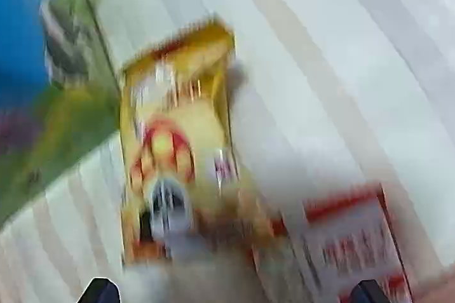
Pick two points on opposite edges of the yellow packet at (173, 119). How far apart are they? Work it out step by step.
True size ~ 9.6 cm
Edges: (159, 47), (199, 252)
Size in the image = sqrt((199 - 159)**2 + (252 - 47)**2) = 209 px
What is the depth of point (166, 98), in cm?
16.7
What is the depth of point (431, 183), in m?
0.147
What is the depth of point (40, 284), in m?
0.220
